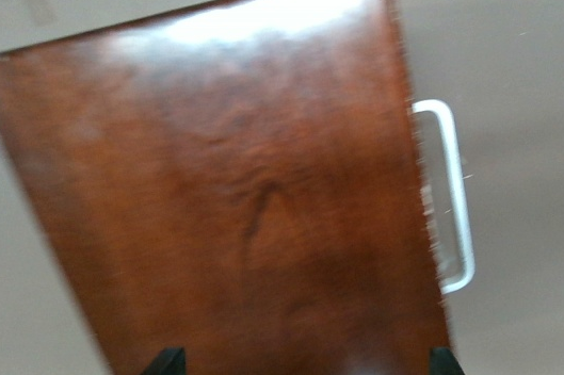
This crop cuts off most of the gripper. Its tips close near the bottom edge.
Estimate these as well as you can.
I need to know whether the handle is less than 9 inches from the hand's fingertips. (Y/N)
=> N
